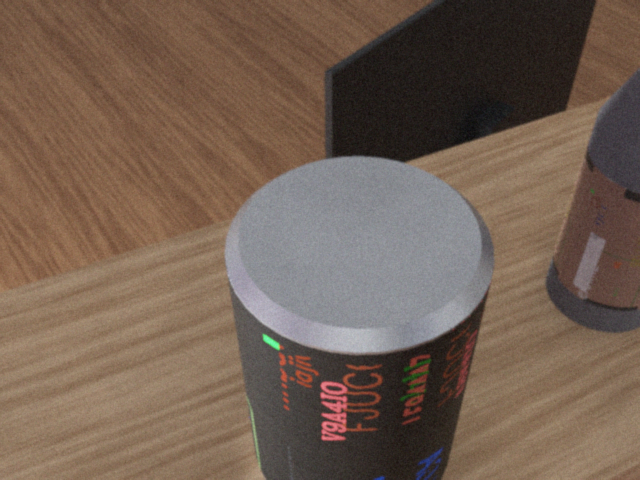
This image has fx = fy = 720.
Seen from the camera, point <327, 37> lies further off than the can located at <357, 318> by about 134 centimetres.
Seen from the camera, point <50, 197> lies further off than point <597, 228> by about 89 centimetres.
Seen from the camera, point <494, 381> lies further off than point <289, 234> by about 10 centimetres.
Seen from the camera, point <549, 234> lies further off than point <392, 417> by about 15 centimetres.
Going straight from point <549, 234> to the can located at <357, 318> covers 20 centimetres.
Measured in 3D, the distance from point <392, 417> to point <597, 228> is 13 centimetres.
